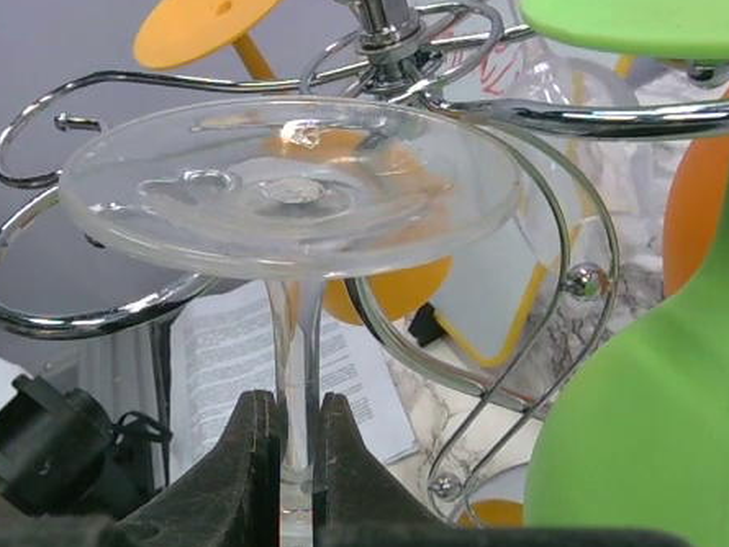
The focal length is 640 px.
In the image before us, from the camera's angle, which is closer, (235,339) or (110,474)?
(110,474)

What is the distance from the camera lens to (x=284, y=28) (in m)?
0.648

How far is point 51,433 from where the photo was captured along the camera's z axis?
0.421 m

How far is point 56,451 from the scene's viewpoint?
420 millimetres

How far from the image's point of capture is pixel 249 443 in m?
0.105

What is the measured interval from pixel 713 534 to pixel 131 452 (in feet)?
1.672

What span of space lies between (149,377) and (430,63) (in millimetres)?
547

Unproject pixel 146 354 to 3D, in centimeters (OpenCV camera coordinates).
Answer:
(-23.6, 8.8, 67.9)

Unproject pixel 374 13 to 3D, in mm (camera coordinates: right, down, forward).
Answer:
(2, -69, 177)

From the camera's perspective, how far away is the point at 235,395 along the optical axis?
0.573m

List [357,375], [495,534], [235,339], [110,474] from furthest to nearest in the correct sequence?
[235,339] → [357,375] → [110,474] → [495,534]

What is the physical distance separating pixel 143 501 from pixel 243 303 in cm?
24.5

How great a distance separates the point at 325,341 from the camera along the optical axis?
1.938 ft

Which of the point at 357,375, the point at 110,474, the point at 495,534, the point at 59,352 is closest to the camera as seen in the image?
the point at 495,534

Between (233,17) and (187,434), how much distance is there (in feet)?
1.374

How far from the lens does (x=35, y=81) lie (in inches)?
23.44

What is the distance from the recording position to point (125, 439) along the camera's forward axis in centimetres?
55.7

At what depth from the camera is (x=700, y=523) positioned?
0.454 feet

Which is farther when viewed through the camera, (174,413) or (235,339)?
(235,339)

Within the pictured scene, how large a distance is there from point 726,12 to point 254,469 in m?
0.091

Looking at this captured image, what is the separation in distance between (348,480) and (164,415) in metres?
0.549

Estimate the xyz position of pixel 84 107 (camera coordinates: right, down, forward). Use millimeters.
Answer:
(-272, -161, 621)
